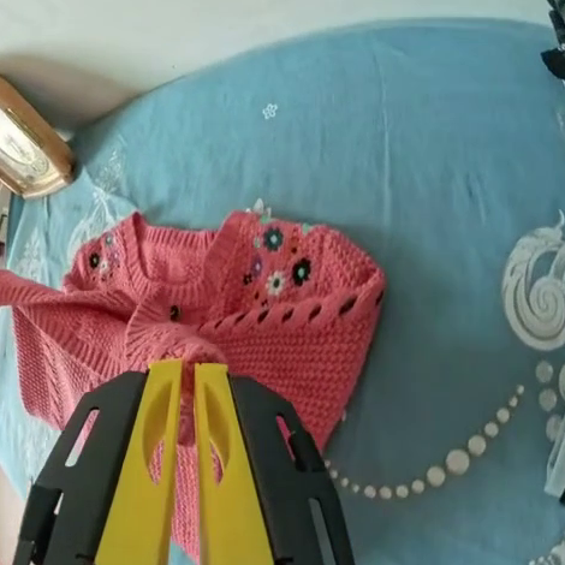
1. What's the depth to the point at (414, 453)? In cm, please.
25.7
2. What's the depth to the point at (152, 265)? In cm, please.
46.3
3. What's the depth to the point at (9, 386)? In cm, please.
68.5
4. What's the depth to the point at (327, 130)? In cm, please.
38.7
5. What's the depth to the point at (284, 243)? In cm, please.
35.4
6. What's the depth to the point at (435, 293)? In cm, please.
29.2
